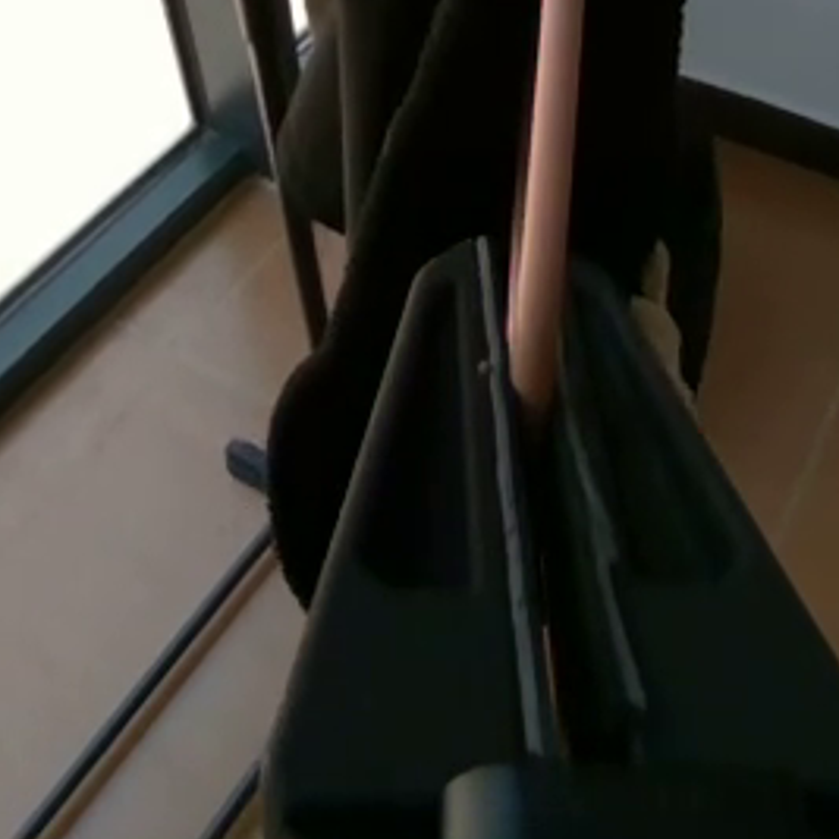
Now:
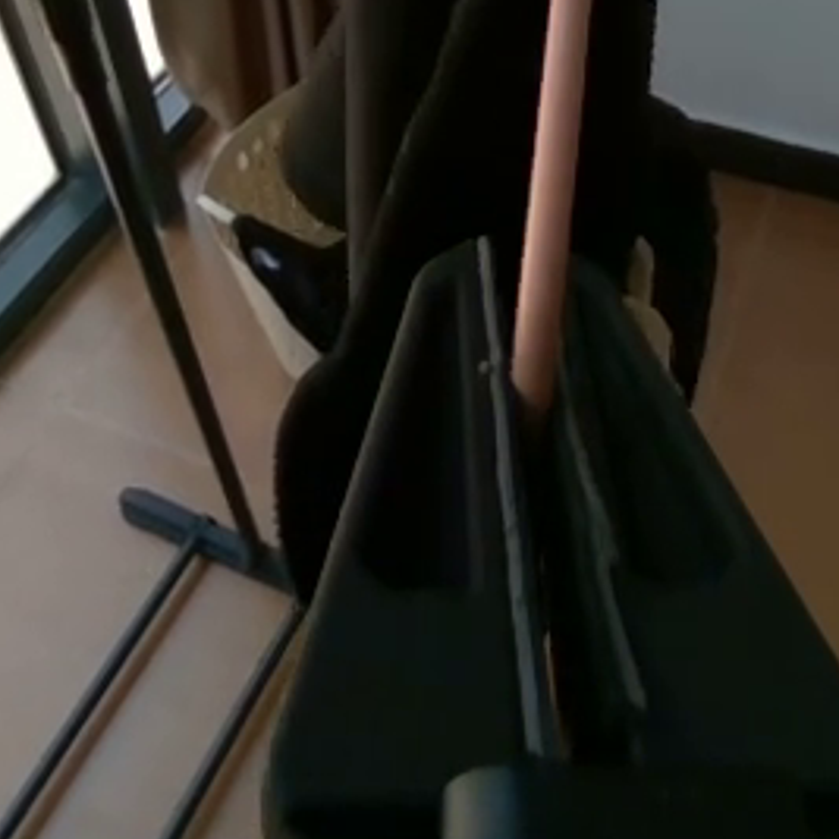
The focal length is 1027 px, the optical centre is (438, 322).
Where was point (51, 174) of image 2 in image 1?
[188, 123]
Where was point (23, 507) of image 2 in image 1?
[131, 447]
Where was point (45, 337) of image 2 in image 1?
[167, 283]
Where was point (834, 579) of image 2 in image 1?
out of view
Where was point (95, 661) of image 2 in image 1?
[188, 606]
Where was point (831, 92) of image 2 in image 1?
out of view
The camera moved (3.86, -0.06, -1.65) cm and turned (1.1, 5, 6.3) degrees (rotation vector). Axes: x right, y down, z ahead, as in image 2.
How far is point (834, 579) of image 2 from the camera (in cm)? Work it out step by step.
In image 1: out of view, so can't triangulate
Estimated depth ~ 120.8 cm
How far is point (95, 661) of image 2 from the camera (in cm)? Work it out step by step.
In image 1: (188, 606)
Lens distortion: small
Corrected for the turn = (188, 606) rotated by (-1.1, -5, -6.3) degrees = (124, 666)
Shift in x = 124 - 95 = 29 px
Pixels from centre = 124 - 438 = -314 px
Depth = (focal length * move right - pixels from centre * move ahead) / shift = (1027 * 3.86 - (-314) * (-1.65)) / 29 = (3964.22 - 518.1) / 29 = 3446.12 / 29 = 118.8 cm
